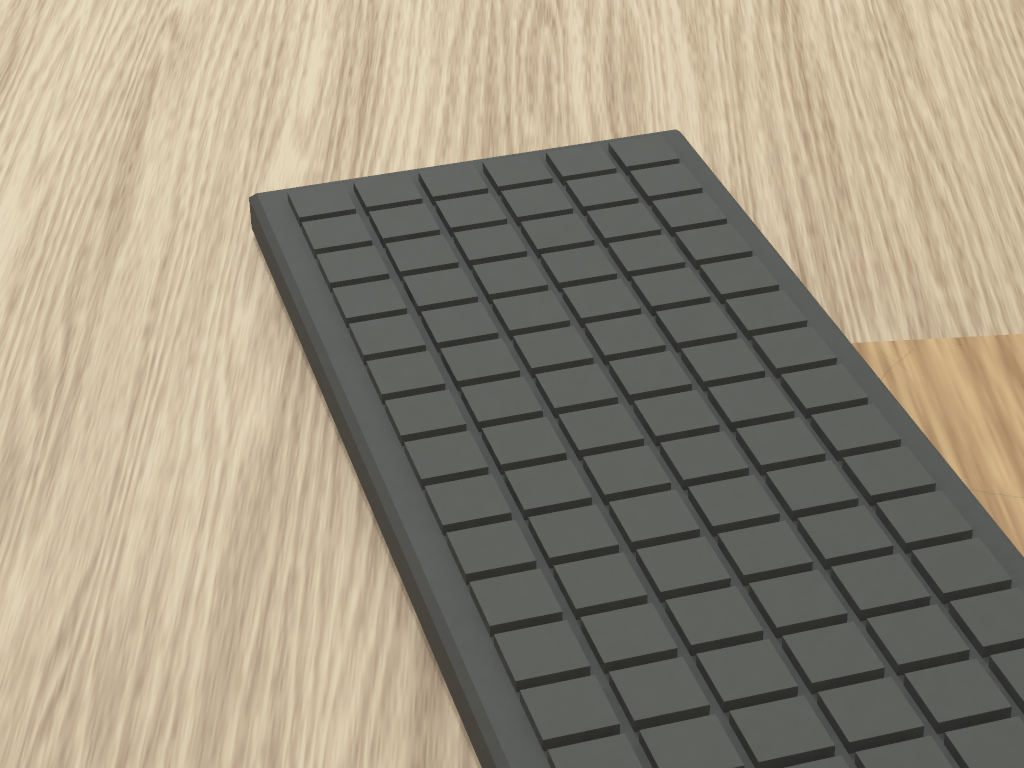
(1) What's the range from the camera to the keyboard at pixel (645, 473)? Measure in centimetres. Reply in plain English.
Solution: In camera coordinates, the keyboard at pixel (645, 473) has a depth of 54.5cm.
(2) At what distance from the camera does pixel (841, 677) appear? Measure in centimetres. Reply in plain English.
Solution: The depth of pixel (841, 677) is 48.3cm.
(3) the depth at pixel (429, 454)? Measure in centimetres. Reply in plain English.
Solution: Pixel (429, 454) is at a depth of 55.4cm.
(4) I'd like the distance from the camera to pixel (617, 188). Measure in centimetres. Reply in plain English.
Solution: Pixel (617, 188) has a depth from the camera of 66.4cm.
